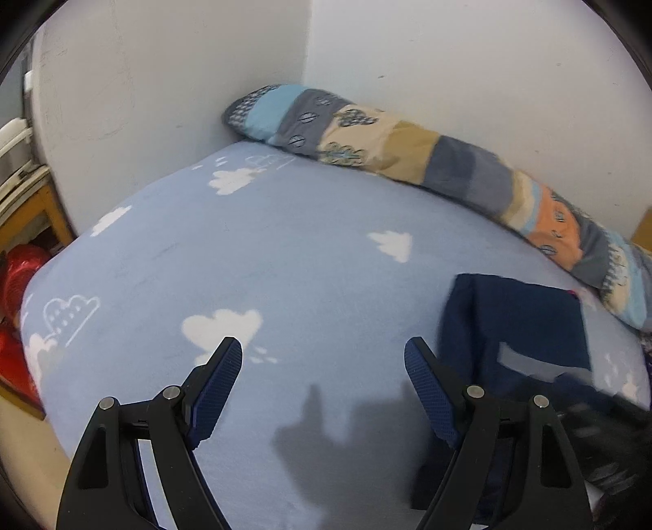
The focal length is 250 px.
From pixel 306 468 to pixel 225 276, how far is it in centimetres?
25.5

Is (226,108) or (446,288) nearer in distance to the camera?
(446,288)

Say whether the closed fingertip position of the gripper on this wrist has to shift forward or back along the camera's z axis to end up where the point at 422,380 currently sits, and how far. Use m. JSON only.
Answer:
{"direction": "back", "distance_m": 0.036}

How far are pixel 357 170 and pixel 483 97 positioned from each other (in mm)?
719

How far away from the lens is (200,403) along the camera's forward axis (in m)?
0.07

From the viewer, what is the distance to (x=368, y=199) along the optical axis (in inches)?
20.10

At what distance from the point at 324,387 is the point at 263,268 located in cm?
18.3

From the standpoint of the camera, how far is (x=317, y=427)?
20.3 centimetres

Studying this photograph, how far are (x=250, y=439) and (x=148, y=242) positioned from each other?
354mm

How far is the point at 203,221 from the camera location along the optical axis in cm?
40.3

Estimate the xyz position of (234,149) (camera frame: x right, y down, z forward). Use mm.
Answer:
(-274, -375, 665)

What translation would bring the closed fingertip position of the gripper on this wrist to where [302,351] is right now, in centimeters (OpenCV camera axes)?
(-2.2, 5.0, 13.1)

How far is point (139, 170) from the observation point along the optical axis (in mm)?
481

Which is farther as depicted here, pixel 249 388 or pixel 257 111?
pixel 257 111

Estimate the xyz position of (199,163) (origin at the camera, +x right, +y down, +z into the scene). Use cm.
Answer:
(-34.9, -30.6, 59.4)

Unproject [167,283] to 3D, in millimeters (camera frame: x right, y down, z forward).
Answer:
(-219, 15, 302)

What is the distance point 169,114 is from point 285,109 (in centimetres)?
33.1

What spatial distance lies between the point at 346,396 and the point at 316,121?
0.64 meters

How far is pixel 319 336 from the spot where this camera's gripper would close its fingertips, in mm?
150

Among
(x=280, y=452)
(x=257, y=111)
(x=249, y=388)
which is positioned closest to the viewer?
(x=280, y=452)

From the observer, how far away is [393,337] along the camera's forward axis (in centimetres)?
28.2

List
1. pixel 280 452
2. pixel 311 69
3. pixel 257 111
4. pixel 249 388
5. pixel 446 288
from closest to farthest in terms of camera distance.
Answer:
pixel 280 452 < pixel 249 388 < pixel 446 288 < pixel 257 111 < pixel 311 69

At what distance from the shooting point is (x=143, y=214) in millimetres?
409

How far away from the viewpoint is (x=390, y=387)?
0.24 metres

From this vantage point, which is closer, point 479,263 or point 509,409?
point 509,409

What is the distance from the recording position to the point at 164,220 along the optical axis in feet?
1.31

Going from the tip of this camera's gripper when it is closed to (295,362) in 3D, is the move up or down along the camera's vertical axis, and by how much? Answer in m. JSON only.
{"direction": "down", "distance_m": 0.059}
